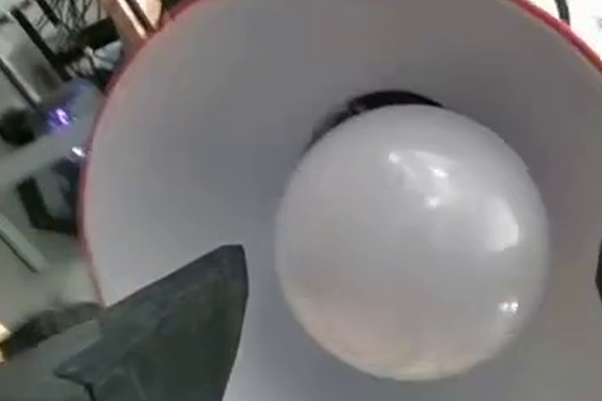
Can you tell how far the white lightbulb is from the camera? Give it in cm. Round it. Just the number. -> 11
